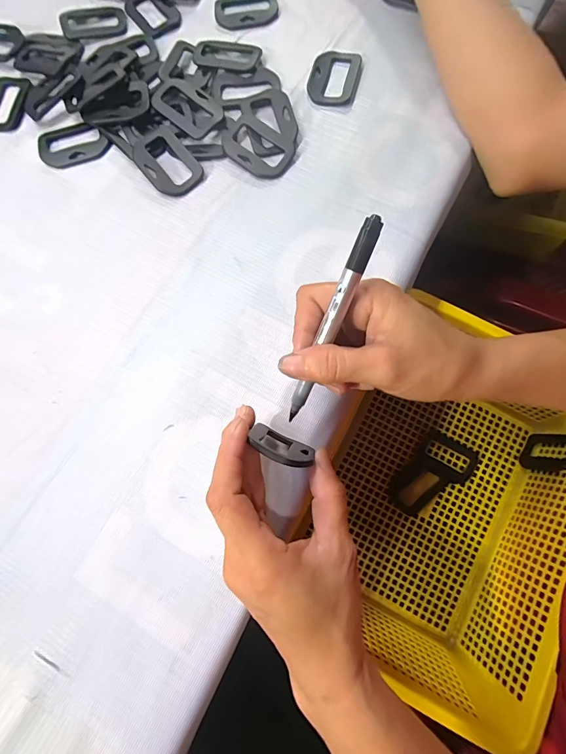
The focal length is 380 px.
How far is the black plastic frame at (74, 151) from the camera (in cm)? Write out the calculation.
Opposite edges: (39, 156), (106, 137)
Real size: about 6.2 cm
Apparent size = sqrt((106 - 39)^2 + (156 - 137)^2) = 70 px
Depth = focal length * real size / apparent size = 380 * 6.2 / 70 = 33.7 cm
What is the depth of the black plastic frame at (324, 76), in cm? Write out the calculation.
Opposite edges: (334, 51), (334, 107)
Real size: about 5.1 cm
Apparent size = 107 - 51 = 56 px
Depth = focal length * real size / apparent size = 380 * 5.1 / 56 = 34.6 cm
